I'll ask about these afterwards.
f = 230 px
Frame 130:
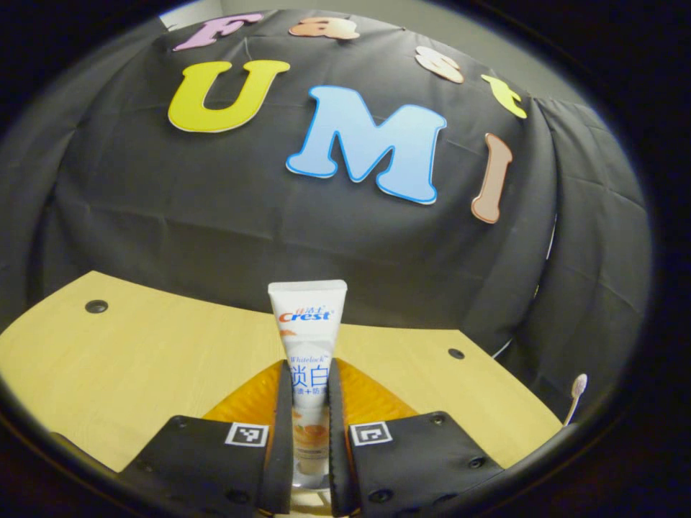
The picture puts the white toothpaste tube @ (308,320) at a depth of 97 millimeters.
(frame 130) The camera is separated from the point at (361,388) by 96 millimeters.
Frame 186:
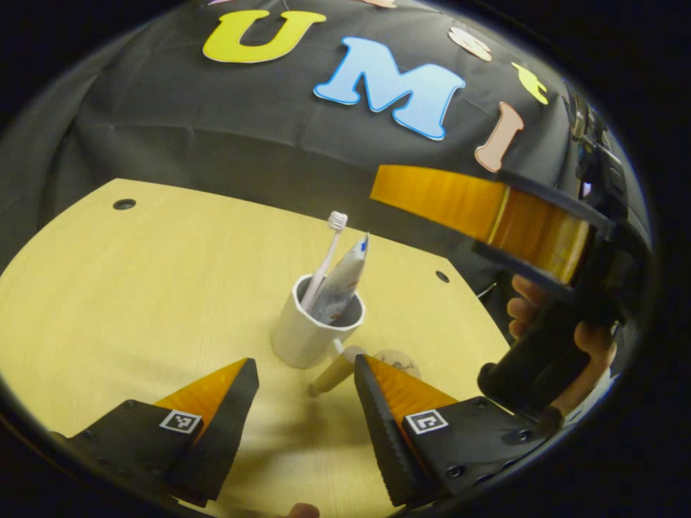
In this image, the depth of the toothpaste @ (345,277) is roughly 217 millimeters.
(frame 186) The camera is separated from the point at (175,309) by 236 millimeters.
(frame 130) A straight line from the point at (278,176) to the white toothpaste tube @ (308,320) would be 421 millimeters long.
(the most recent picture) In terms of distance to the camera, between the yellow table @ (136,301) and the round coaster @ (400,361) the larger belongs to the round coaster.
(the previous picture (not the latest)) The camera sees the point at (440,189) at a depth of 516 millimeters.
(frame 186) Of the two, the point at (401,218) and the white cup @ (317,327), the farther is the point at (401,218).
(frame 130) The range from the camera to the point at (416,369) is 449 millimeters.
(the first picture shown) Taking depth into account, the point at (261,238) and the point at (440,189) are 446 millimeters apart.
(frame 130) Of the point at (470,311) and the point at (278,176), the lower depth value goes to the point at (278,176).
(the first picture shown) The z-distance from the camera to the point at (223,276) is 476 millimeters.
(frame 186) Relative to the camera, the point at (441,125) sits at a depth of 499 millimeters.
